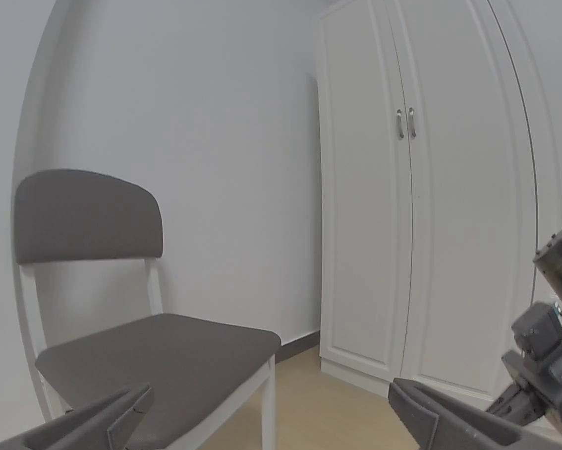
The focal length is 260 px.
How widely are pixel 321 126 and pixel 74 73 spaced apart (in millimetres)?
984

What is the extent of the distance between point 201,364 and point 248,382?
0.103m

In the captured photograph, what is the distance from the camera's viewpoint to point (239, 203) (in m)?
1.069

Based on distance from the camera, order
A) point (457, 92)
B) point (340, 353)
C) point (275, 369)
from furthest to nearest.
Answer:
point (275, 369) → point (340, 353) → point (457, 92)

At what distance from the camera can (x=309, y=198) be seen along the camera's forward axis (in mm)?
1382

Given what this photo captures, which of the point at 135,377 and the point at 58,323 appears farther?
the point at 58,323

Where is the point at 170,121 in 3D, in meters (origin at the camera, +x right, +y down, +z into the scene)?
(-0.398, -0.387, 0.872)

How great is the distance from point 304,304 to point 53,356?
3.822ft

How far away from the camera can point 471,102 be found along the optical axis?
690mm

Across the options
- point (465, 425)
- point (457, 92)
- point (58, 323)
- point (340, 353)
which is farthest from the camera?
point (340, 353)

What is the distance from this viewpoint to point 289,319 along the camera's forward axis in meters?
1.249

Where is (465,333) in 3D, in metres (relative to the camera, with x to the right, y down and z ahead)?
(0.598, 0.324, 0.673)

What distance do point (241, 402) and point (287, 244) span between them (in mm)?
909

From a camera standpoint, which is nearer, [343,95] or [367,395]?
[367,395]

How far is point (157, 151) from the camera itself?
838 millimetres

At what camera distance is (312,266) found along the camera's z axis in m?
1.388

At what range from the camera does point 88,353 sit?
1.136 feet

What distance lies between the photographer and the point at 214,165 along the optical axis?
0.996m

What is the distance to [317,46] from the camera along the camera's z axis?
1148 millimetres

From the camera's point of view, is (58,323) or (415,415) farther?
(58,323)

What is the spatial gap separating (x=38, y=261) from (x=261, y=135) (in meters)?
1.002

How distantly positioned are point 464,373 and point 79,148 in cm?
142.8

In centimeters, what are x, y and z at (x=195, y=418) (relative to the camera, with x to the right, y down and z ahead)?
(-10.0, 22.6, 24.0)
